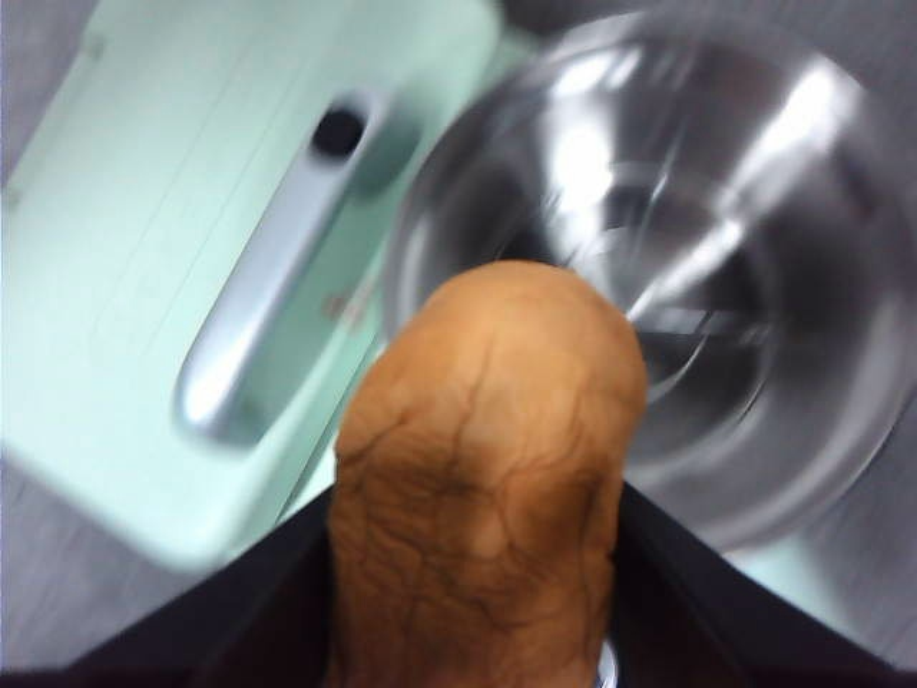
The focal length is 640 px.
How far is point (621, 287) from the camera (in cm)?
23.3
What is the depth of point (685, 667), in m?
0.078
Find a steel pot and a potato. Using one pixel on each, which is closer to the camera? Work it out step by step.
Steel pot: at (717, 287), depth: about 22.6 cm
Potato: at (487, 475), depth: about 8.8 cm
Depths: 8.8 < 22.6
Closer to the camera: potato
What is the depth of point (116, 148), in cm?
27.1
